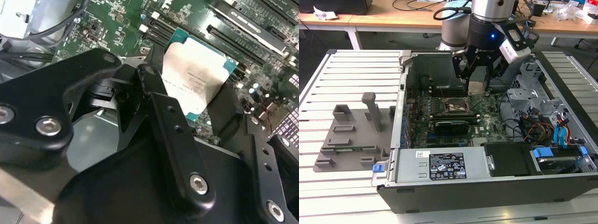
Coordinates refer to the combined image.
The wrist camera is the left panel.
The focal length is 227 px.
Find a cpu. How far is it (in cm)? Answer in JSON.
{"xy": [196, 84], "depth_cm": 14.5}
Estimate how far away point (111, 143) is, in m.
0.31
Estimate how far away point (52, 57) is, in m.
0.31
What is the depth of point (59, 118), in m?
0.07
